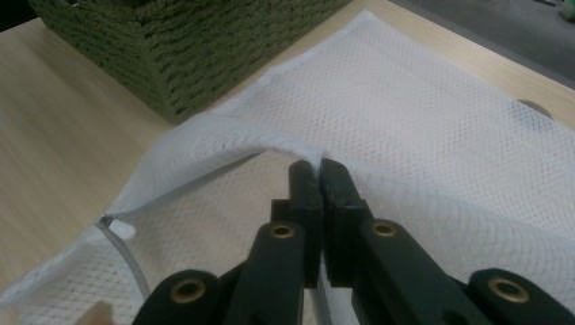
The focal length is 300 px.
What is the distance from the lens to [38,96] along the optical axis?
1.024 feet

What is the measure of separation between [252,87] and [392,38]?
0.665 ft

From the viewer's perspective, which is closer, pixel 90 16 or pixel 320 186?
pixel 320 186

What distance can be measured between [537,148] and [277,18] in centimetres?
31.0

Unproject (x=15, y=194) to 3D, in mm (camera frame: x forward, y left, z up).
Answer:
(255, 237, -28)

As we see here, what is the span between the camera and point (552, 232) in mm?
256

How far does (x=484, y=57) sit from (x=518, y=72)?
0.04 metres

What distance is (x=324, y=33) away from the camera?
0.39 m

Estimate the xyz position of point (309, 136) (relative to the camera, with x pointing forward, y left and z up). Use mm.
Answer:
(299, -23, 27)

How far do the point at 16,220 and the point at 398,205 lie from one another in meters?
0.32

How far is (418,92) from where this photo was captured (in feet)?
1.11

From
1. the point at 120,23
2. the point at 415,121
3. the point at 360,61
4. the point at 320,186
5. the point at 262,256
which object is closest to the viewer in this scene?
the point at 262,256

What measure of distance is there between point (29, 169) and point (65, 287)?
12.3cm

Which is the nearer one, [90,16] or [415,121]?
[90,16]

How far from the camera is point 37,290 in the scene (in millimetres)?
216

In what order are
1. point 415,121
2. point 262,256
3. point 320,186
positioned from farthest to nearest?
point 415,121, point 320,186, point 262,256

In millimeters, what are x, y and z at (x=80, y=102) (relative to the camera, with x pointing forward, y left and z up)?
(310, 219, 64)

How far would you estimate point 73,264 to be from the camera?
0.23 meters

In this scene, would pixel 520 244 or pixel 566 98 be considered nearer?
pixel 520 244

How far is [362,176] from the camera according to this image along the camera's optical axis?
0.27 m

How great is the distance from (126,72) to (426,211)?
1.019ft

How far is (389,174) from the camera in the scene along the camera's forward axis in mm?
277

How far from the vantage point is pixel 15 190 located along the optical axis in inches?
10.13
